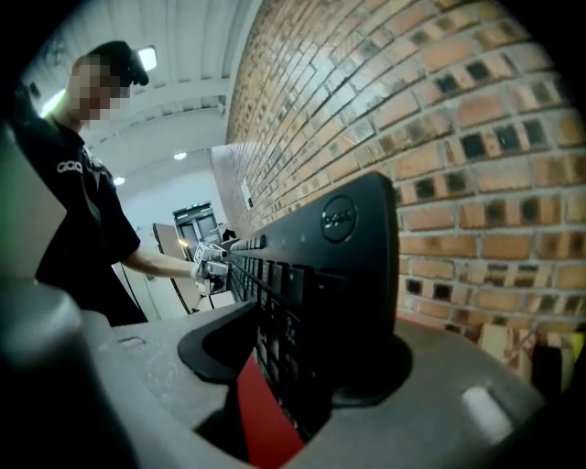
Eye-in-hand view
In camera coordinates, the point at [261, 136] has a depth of 75.7 cm.
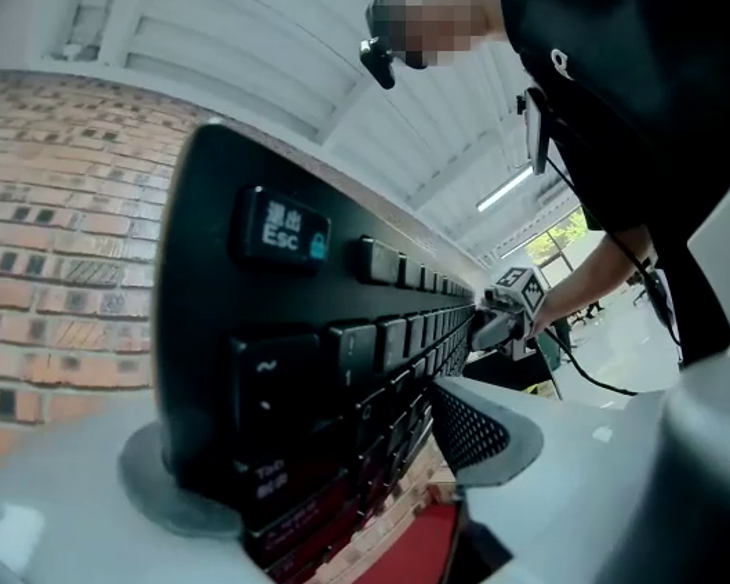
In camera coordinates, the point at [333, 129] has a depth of 134.6 cm.
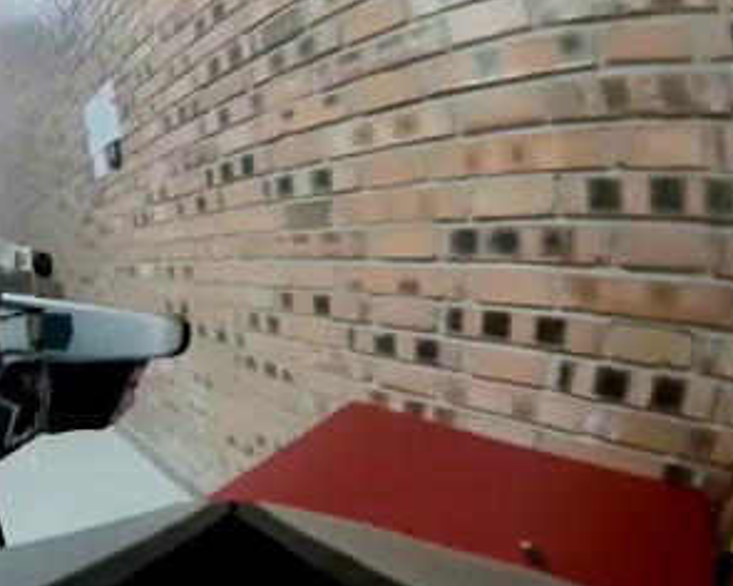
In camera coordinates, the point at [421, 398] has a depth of 68.9 cm.
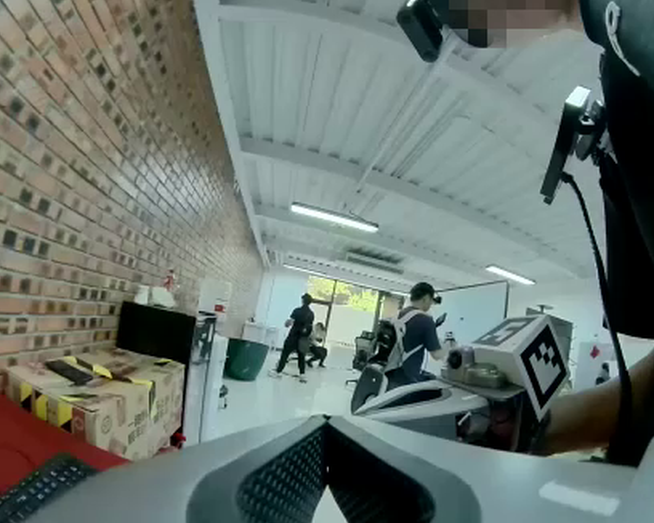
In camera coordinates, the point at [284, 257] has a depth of 480.6 cm.
